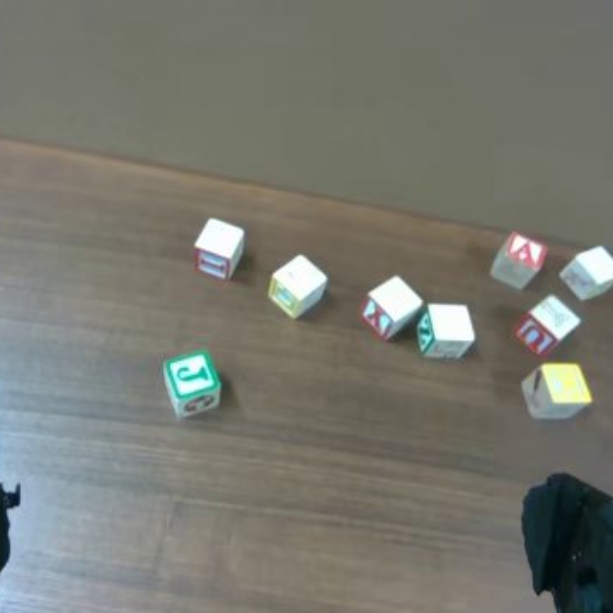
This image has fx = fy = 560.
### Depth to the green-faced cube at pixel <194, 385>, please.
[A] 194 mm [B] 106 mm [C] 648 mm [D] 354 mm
D

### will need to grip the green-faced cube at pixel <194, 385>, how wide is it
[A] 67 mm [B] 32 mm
B

